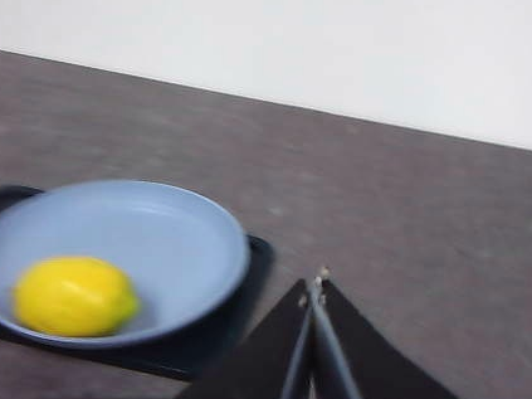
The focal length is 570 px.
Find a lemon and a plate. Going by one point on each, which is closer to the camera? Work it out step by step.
Lemon: at (72, 295), depth: about 35.2 cm
Plate: at (171, 238), depth: about 48.5 cm
Depths: 35.2 < 48.5
Answer: lemon
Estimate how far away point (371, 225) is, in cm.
56.8
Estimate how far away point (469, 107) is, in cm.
77.3
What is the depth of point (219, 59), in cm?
79.2
